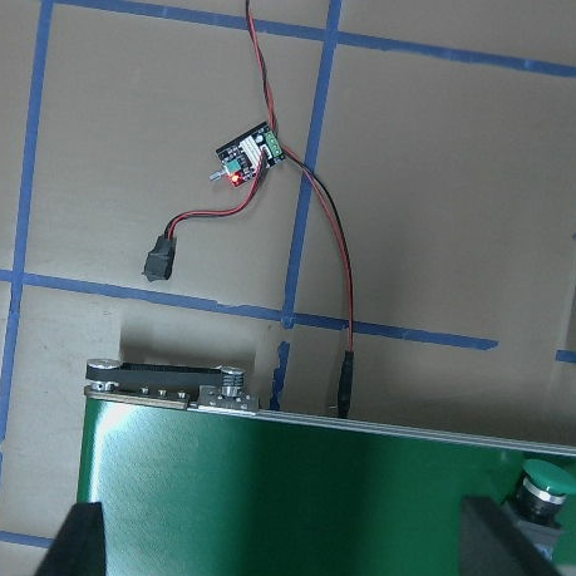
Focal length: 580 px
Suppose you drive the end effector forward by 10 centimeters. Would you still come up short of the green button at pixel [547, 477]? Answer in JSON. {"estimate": true}
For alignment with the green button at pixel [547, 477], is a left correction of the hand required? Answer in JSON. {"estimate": false}
